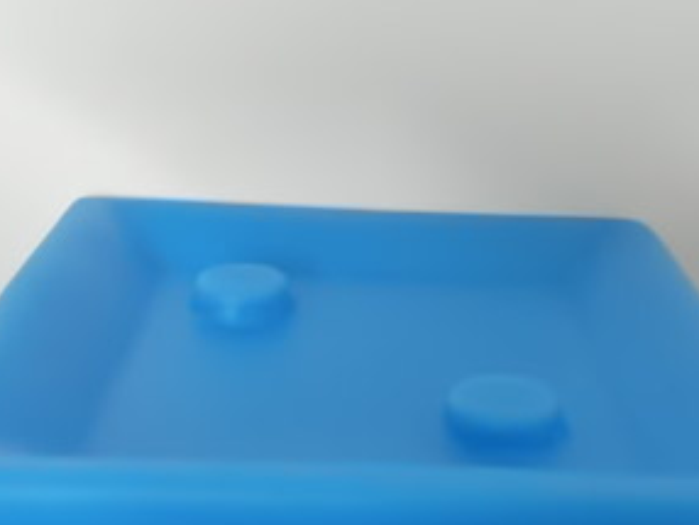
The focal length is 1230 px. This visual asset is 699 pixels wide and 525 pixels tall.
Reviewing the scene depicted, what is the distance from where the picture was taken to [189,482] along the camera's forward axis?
2.68 inches

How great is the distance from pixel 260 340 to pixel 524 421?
0.022m

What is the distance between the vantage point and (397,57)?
0.110 meters

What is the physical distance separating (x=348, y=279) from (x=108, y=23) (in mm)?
32

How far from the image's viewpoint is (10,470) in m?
0.068

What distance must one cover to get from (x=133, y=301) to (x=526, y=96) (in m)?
0.041

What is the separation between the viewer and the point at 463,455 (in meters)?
0.074

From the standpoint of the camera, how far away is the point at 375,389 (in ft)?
0.266

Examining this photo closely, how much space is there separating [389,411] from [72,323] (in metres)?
0.024

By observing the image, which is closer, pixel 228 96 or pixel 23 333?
pixel 23 333

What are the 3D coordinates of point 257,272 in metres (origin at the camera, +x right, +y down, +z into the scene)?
(-0.007, 0.001, 0.093)

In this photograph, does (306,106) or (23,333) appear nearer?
(23,333)

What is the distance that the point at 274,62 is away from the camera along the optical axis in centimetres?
11.0

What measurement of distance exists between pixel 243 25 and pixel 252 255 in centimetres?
2.2

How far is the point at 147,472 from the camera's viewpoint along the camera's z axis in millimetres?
68

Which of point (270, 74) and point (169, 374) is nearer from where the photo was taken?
point (169, 374)

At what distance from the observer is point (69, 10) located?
10.9 centimetres

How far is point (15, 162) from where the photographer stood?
114 mm

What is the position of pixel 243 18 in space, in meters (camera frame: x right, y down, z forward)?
(-0.009, -0.022, 0.109)

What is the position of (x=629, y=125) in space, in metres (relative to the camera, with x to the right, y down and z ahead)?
(0.025, -0.012, 0.112)

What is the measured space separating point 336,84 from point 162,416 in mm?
44
